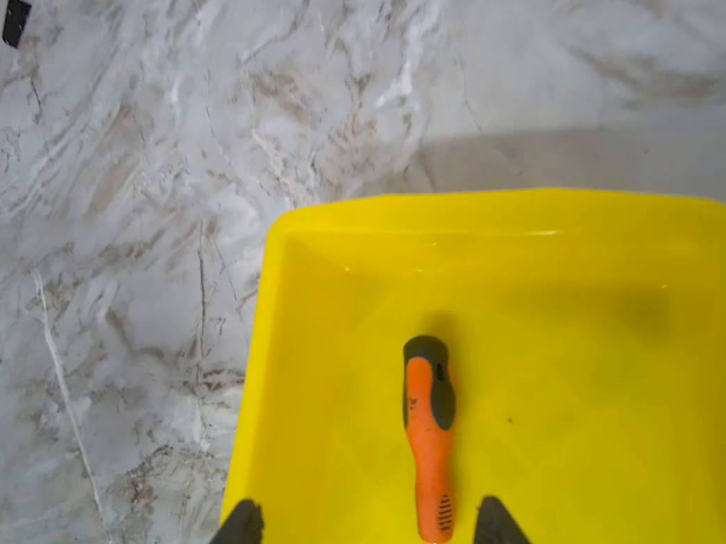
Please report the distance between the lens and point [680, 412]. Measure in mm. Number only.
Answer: 199
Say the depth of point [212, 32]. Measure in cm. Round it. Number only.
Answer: 38
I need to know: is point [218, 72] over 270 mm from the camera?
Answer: yes
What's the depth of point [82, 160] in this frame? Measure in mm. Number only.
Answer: 417
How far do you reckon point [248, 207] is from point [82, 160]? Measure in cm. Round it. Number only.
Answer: 20
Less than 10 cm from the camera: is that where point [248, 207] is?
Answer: no
